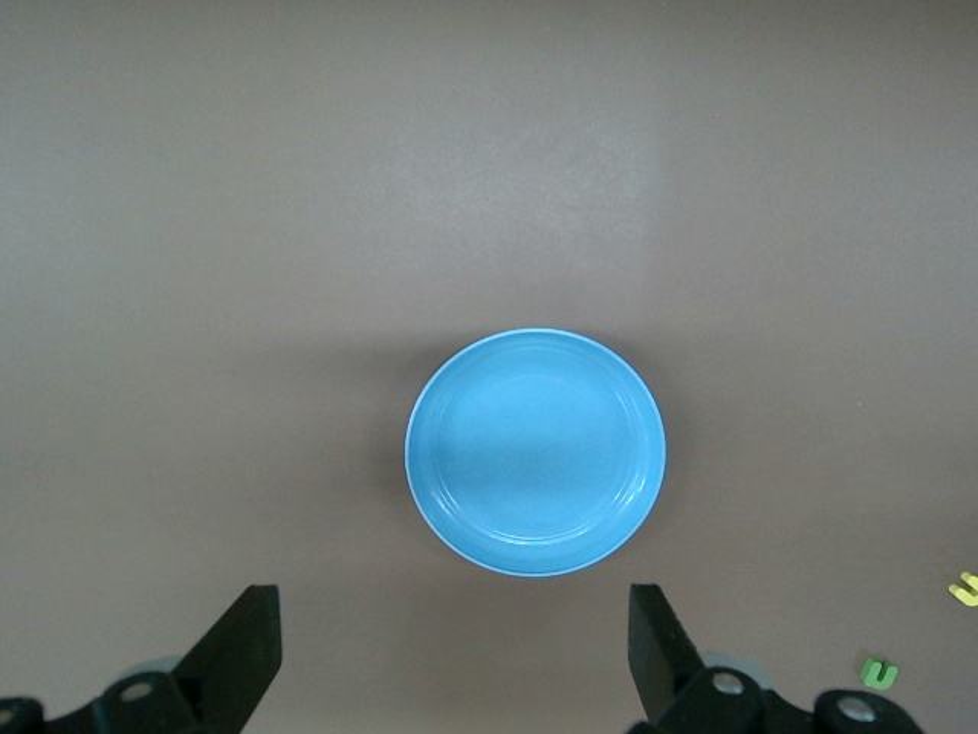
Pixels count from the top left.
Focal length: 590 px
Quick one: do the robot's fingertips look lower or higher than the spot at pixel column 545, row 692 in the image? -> higher
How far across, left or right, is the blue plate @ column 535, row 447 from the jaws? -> right by 0.043 metres
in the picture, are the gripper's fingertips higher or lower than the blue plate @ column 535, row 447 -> lower
